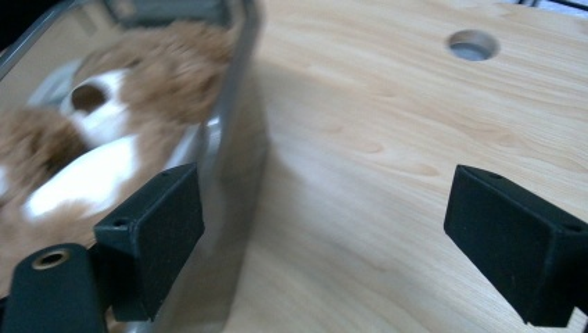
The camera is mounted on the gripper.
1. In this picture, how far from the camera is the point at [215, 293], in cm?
It's roughly 22.7 cm from the lens.
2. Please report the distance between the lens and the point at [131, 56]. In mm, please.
Somewhere near 190 mm.
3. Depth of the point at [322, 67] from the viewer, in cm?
Looks like 33.1 cm.
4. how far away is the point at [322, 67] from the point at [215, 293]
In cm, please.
They're about 24.7 cm apart.
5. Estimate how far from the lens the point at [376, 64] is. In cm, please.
It's 32.3 cm away.
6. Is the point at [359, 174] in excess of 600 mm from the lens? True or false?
false
